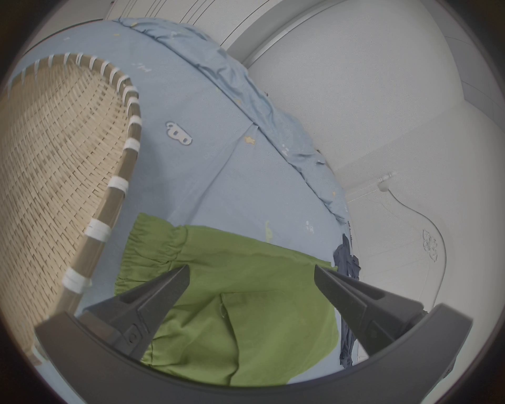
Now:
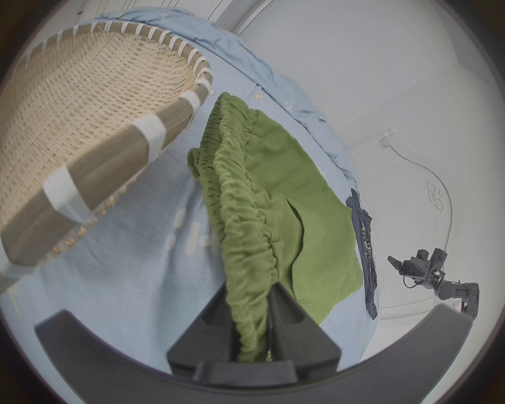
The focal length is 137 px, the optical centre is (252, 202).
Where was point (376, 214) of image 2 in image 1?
[366, 261]
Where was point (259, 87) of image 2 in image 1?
[256, 128]
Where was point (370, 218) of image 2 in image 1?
[359, 268]
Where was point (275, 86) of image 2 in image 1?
[274, 127]
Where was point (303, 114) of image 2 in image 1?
[300, 158]
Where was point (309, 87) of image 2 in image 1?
[313, 124]
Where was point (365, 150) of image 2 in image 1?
[363, 192]
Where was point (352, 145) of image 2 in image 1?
[350, 185]
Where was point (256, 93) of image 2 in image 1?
[249, 136]
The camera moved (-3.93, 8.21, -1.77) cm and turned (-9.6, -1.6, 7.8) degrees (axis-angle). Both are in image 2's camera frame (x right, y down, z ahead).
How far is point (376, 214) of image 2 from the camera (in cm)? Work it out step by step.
Match in image 1: (366, 261)
Lens distortion: too large to triangulate
Depth by eye ≈ 77.5 cm
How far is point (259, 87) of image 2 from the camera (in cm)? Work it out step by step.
Match in image 1: (256, 128)
Lens distortion: too large to triangulate
Depth by eye ≈ 37.4 cm
